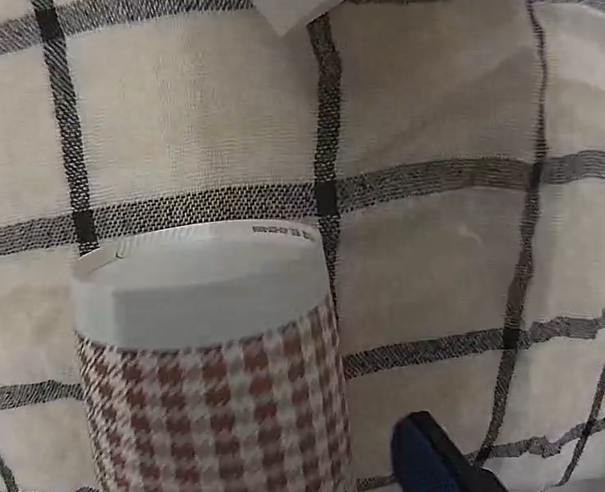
1. Could you estimate how far point (38, 88) is from the camera?
109mm
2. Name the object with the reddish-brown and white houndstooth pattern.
a cylindrical container
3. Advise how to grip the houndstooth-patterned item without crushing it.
hold its sides gently
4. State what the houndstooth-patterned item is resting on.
It is resting on a cream cloth with dark stripes.
5. Say the depth of point (368, 301).
143mm
6. Find the distance between point (384, 48) and the checked cloth at (477, 118).
32mm
7. In three-dimensional space, how far apart are point (71, 96) and point (368, 301)?
99mm
